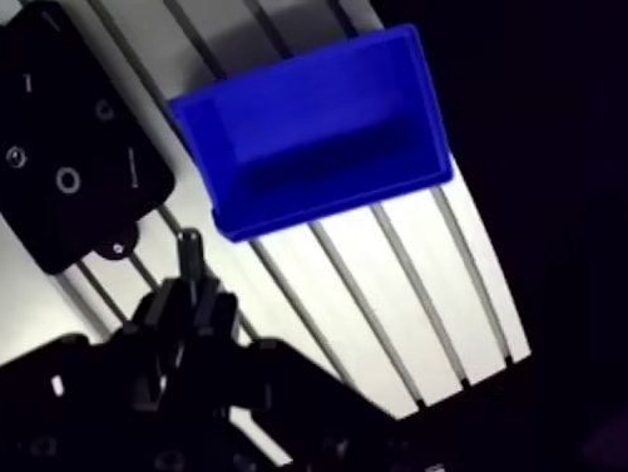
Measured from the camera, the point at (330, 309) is 416 mm away.
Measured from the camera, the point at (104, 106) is 340 mm away.
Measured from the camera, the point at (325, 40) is 335 mm away.
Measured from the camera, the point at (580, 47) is 1121 mm away.
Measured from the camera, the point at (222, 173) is 350 mm away.
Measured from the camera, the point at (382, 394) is 456 mm away.
